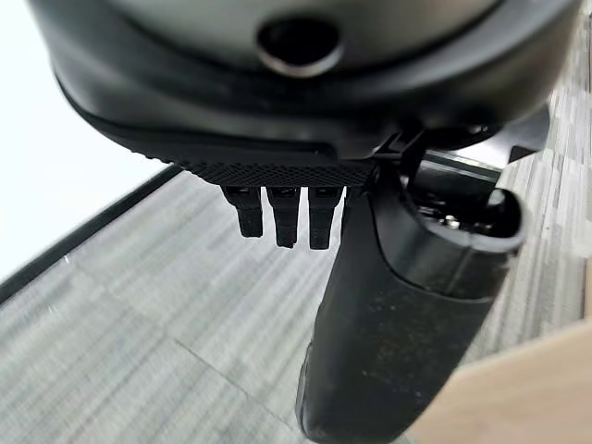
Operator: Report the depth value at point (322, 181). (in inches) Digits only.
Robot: 3.2
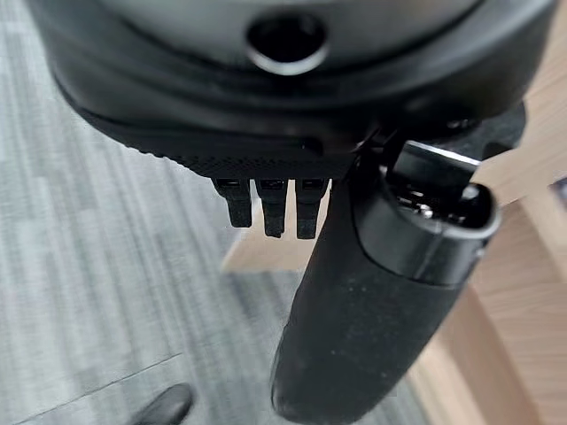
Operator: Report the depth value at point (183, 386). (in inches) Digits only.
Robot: 20.3
